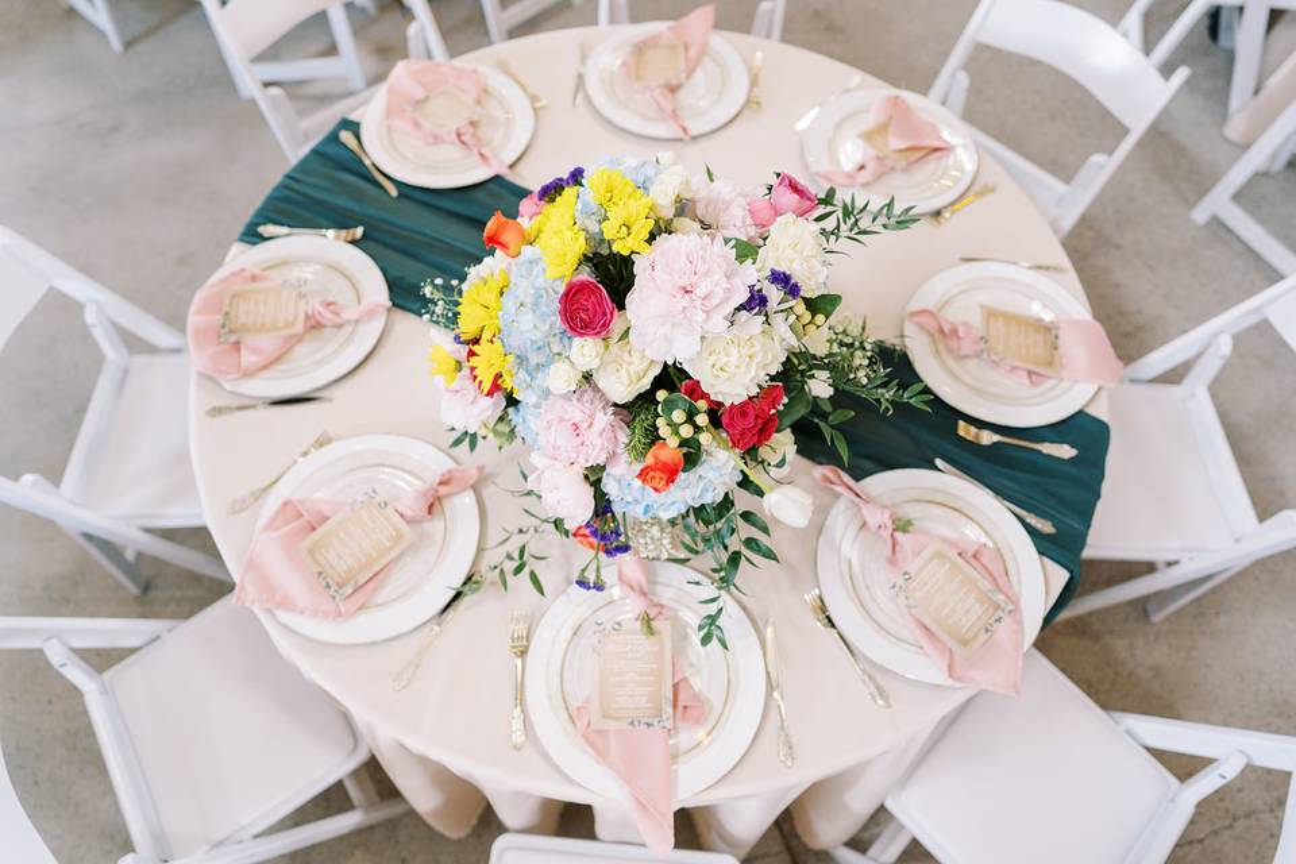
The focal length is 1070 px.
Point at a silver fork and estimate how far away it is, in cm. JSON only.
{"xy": [517, 675], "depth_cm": 138.5}
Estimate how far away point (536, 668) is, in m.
1.388
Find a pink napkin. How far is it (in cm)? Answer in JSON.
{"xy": [644, 743], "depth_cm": 133.4}
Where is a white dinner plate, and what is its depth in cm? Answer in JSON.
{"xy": [701, 664], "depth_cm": 139.4}
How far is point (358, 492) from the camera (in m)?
1.493
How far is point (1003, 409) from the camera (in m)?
1.582
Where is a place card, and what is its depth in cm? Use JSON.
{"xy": [952, 598], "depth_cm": 141.2}
